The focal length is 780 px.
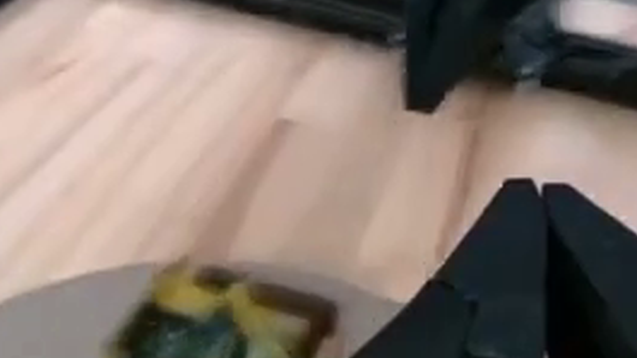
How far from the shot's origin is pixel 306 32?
0.664 metres

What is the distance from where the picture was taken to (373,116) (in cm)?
58.5

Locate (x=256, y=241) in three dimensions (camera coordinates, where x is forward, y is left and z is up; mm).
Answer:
(490, 35, -36)

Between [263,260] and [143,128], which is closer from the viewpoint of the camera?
[263,260]

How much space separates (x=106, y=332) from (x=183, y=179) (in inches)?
4.71

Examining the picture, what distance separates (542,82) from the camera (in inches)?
24.39

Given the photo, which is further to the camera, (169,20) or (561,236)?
(169,20)

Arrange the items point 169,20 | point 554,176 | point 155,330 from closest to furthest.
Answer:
point 155,330
point 554,176
point 169,20

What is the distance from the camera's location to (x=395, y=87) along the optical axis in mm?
613

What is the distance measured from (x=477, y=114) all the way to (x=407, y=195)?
11.3 centimetres

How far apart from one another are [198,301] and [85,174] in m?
0.203

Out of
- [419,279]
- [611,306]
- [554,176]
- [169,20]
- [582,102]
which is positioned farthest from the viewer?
[169,20]

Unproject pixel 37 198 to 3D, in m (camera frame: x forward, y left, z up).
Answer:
(0.510, 0.164, -0.009)

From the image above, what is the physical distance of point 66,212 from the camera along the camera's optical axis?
0.502 m

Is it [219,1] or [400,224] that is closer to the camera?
[400,224]

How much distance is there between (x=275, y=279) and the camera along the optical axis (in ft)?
1.536

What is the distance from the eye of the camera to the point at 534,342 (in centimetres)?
6.6

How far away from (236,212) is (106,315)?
0.098 m

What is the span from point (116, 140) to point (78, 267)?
10.9 cm

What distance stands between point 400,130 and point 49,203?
0.764ft

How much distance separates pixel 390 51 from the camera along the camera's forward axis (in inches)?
25.57

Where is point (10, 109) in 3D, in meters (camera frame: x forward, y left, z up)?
(0.570, 0.203, 0.049)

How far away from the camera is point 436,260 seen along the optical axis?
18.97 inches
